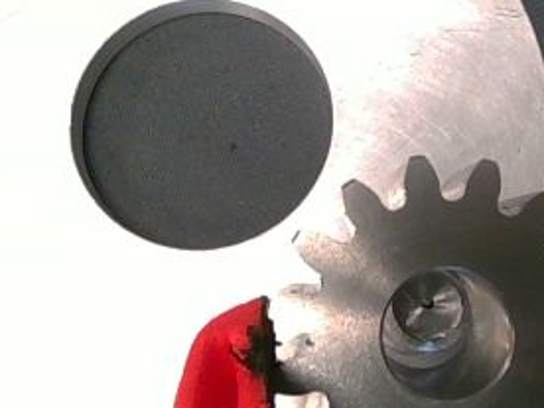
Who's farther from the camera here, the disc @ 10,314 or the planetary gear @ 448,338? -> disc
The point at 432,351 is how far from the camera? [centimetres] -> 8.9
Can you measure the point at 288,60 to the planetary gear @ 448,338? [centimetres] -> 8.3
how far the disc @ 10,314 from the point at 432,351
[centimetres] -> 8.6
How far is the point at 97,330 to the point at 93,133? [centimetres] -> 3.9
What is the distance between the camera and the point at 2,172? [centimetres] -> 15.0
